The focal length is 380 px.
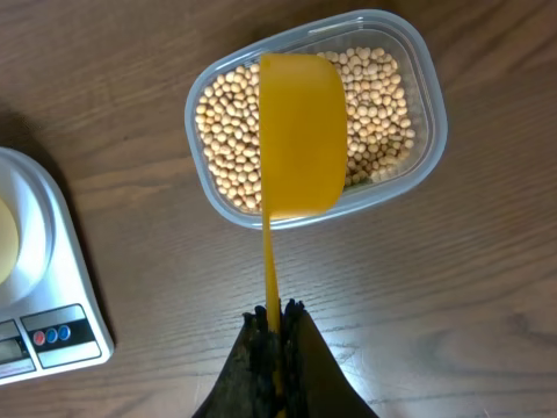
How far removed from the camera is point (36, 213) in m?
0.31

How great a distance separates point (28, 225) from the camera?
1.025 feet

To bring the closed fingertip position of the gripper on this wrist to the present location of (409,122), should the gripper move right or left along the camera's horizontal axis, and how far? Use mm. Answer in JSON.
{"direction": "right", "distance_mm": 93}

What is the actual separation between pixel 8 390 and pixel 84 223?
199 millimetres

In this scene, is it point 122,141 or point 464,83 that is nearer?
point 464,83

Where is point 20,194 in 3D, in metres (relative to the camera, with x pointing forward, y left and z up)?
(0.310, 0.219, 0.012)

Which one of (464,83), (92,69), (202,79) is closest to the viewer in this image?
(202,79)

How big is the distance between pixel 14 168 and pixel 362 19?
0.984ft

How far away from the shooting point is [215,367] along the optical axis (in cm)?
34.1

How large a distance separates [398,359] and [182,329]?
190mm

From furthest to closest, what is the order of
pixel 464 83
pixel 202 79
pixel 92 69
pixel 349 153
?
pixel 92 69
pixel 464 83
pixel 349 153
pixel 202 79

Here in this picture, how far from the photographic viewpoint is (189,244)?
0.33 m

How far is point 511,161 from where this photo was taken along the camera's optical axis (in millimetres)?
292

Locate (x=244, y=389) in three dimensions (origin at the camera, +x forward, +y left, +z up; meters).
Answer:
(0.065, 0.006, -0.031)

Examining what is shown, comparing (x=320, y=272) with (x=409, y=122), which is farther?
(x=320, y=272)

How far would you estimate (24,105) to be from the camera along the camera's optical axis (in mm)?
344

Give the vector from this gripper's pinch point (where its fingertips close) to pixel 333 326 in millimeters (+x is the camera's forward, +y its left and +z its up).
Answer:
(228, -50, -66)

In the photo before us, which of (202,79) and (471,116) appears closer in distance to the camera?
(202,79)

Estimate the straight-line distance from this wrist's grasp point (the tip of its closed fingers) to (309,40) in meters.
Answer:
0.20

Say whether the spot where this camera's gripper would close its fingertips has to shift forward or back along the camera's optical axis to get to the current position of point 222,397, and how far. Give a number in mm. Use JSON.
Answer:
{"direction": "back", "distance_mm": 32}

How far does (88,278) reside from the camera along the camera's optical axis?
1.110 ft

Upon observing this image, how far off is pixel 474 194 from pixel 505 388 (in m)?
0.16

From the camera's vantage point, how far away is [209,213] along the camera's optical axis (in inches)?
12.93

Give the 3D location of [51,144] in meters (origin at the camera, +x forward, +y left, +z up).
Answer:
(0.343, 0.212, 0.060)

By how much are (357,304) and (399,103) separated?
0.537 feet

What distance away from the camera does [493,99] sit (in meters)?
0.29

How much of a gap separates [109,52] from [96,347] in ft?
0.87
